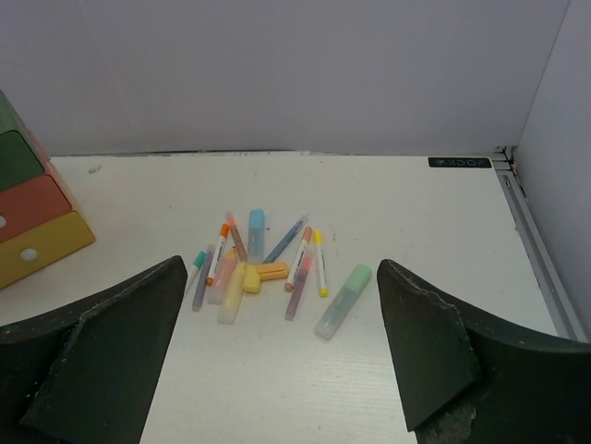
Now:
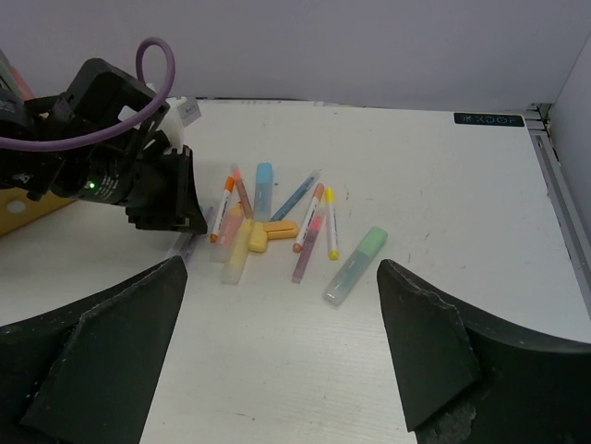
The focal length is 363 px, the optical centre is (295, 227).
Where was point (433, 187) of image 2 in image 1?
[412, 226]
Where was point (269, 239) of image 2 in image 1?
[262, 280]
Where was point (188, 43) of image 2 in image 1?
[184, 103]
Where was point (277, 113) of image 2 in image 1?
[267, 163]
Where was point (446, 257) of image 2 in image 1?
hidden
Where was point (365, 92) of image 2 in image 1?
[346, 141]
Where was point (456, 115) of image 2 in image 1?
[430, 159]
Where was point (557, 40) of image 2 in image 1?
[510, 93]
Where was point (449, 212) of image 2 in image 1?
[427, 248]
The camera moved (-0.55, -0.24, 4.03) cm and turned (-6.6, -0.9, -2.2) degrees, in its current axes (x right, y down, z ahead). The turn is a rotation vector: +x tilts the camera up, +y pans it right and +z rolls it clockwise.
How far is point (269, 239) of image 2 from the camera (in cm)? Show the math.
Same point in image 1: (262, 280)
Lens distortion: small
Corrected for the turn = (262, 280) rotated by (6.6, 0.9, 2.2) degrees = (267, 237)
Disparity in x = 267 − 269 = -2 px, too small to triangulate
Depth ≈ 48.6 cm
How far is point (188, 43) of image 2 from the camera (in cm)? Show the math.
Same point in image 1: (184, 103)
Lens distortion: small
Corrected for the turn = (184, 103) rotated by (6.6, 0.9, 2.2) degrees = (191, 51)
Disparity in y = 51 − 43 = 8 px, too small to triangulate
Depth ≈ 68.7 cm
